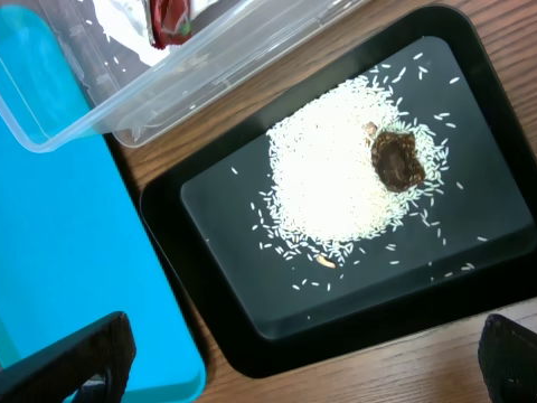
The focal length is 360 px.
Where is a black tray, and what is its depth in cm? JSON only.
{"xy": [281, 328], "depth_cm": 33.1}
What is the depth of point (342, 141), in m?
0.27
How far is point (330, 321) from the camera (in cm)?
31.4
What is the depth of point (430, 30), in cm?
23.3
